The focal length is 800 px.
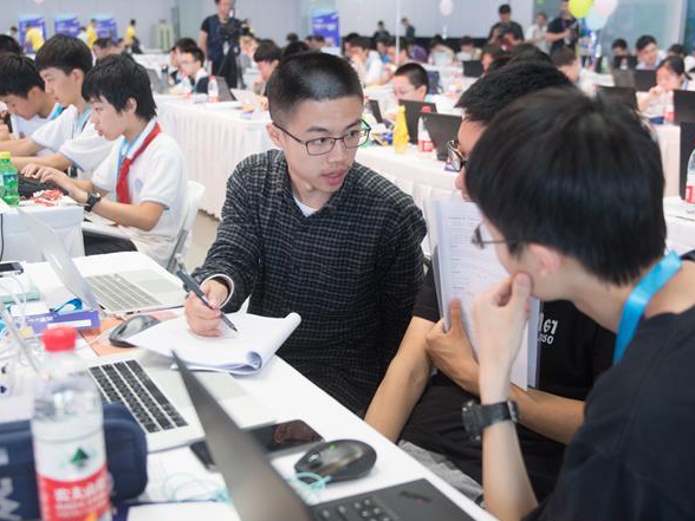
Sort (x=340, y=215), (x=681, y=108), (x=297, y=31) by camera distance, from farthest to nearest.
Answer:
(x=297, y=31)
(x=681, y=108)
(x=340, y=215)

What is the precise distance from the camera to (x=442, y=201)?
148cm

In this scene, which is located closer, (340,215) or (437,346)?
(437,346)

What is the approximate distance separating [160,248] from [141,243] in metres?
0.07

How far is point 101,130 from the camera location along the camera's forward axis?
3.07 metres

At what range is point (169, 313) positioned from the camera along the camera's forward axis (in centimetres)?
182

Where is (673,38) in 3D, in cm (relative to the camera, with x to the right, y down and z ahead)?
(503, -343, 1242)

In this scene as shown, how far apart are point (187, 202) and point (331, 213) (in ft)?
3.90

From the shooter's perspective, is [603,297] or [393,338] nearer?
[603,297]

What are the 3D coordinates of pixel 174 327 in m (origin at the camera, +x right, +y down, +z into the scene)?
(-0.36, 0.14, 1.67)

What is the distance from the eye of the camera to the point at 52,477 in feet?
3.06

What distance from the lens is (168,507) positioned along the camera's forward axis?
1077 mm

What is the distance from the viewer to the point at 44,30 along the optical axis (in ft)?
44.8

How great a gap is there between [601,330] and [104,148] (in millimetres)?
2627

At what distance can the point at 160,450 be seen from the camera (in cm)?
123

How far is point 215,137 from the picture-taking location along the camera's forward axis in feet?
19.7

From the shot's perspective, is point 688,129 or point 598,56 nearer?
point 688,129

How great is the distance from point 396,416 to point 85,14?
16941mm

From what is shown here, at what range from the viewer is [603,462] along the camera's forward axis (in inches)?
32.5

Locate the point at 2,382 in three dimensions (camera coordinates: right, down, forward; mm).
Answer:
(-597, 211, 1391)

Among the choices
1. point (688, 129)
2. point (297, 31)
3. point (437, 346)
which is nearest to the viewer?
point (437, 346)

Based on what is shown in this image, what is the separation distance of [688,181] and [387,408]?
2.02 m

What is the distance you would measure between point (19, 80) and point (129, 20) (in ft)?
45.6
